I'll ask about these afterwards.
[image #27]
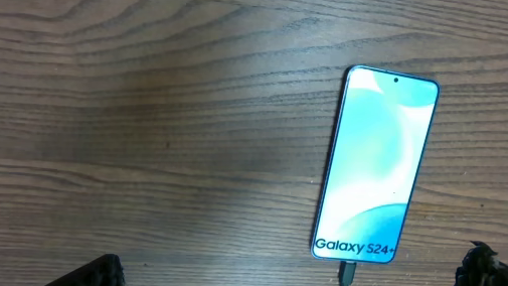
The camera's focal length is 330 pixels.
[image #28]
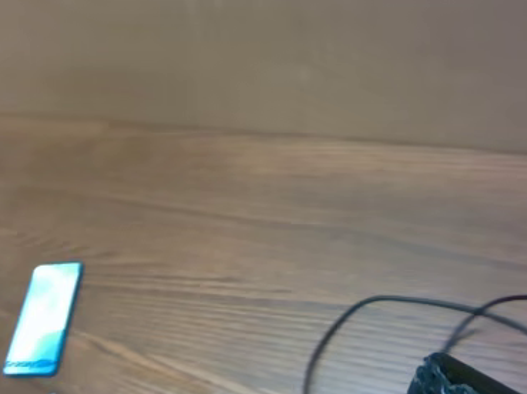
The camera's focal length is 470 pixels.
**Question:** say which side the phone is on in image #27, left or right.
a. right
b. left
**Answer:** a. right

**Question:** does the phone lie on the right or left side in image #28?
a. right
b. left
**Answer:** b. left

